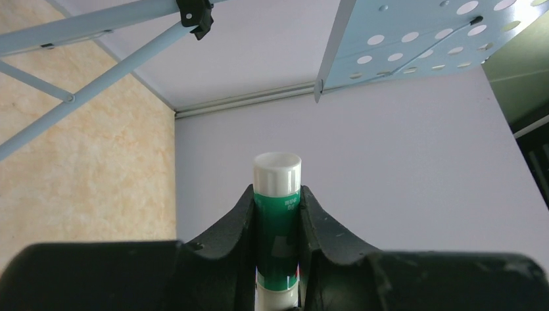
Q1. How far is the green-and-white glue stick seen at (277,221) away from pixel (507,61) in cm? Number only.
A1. 170.0

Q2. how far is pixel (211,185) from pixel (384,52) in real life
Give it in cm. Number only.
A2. 62.9

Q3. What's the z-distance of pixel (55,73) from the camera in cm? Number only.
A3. 46.8

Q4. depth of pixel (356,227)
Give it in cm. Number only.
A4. 74.7

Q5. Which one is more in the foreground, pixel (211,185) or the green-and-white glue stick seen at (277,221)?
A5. green-and-white glue stick seen at (277,221)

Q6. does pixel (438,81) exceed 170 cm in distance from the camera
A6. no

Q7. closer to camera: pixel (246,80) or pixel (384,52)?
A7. pixel (384,52)

